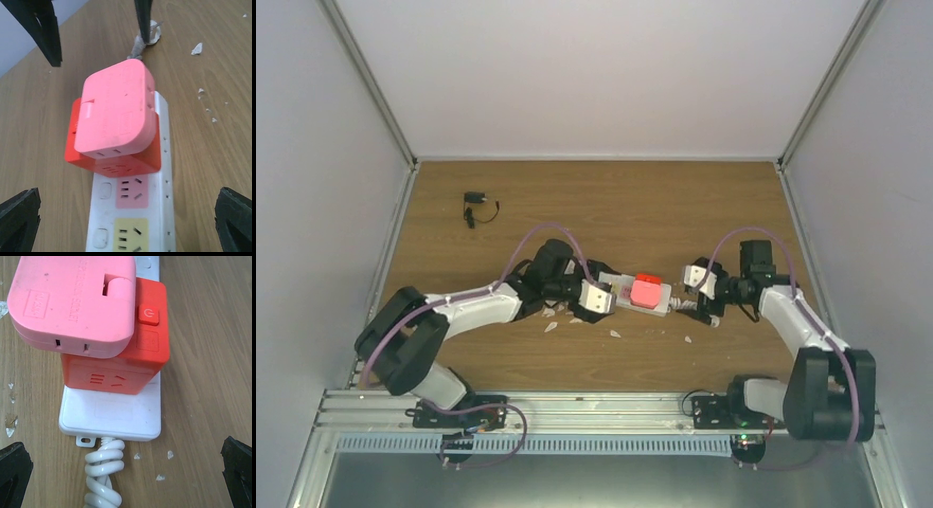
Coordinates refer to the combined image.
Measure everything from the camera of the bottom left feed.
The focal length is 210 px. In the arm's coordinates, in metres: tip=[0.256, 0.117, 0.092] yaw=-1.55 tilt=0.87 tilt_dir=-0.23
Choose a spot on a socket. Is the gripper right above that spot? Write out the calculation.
Socket: pixel (109, 413)
Going straight down, the gripper lands at: (104, 457)
Gap right in the picture ~ 0.003 m
Gap up in the picture ~ 0.031 m
Picture right, in the arm's axes = (cos(yaw), sin(yaw)) = (cos(-1.55), sin(-1.55)) = (0.021, -1.000)
Picture up, in the arm's axes = (-sin(yaw), cos(yaw)) = (1.000, 0.021)
Move = gap right * picture right + gap up * picture up = 0.003 * (0.021, -1.000) + 0.031 * (1.000, 0.021) = (0.031, -0.002) m
New position = tip + move = (0.256, 0.117) + (0.031, -0.002) = (0.287, 0.115) m
Length of the move = sqrt(0.031**2 + (-0.002)**2) = 0.031 m
Lined up (within 0.02 m)? 0.031 >= 0.02, so no
